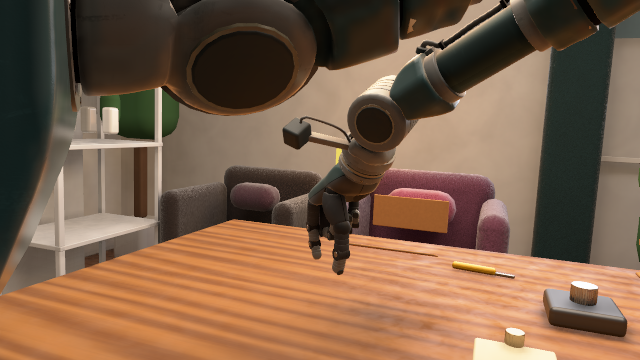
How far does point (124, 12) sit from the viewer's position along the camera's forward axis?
21.3 centimetres

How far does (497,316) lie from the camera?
2.345ft

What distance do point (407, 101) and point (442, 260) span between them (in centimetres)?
62.2

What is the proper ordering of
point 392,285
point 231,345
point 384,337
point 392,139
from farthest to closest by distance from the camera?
point 392,285
point 384,337
point 231,345
point 392,139

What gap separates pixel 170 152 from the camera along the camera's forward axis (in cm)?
443.5

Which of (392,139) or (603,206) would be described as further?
(603,206)

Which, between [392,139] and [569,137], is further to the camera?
[569,137]

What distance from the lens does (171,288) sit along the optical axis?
0.774 metres

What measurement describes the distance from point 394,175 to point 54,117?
2.493 metres

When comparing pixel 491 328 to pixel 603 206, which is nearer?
pixel 491 328

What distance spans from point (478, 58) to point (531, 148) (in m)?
3.210

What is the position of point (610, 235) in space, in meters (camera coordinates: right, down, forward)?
(2.003, 0.383, 3.207)

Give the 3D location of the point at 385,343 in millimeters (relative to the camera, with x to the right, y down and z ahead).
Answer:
(86, 214, 609)

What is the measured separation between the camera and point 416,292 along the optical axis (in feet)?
2.641

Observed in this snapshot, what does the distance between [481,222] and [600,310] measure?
4.275 ft

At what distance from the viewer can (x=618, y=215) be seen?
125.17 inches

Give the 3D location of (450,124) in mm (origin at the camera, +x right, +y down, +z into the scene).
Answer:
(985, -419, 3511)

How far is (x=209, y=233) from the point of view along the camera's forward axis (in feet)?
3.818

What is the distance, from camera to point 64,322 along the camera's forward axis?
0.630m

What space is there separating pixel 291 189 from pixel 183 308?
221.2 cm

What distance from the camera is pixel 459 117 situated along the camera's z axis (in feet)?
11.428

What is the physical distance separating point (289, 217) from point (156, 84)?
83.13 inches

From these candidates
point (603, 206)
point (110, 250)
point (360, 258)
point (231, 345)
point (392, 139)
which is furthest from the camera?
point (110, 250)
